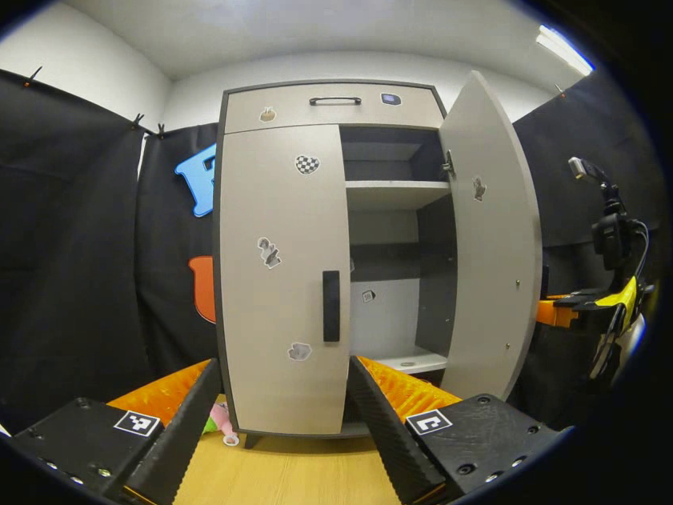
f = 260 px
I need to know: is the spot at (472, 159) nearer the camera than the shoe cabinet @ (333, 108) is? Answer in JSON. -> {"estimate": true}
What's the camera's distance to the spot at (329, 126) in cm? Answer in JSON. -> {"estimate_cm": 46.5}
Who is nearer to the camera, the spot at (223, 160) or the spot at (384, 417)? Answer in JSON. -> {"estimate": "spot at (384, 417)"}
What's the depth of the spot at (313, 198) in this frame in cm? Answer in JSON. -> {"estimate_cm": 45.8}
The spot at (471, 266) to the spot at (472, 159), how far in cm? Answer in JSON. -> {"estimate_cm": 21.7}
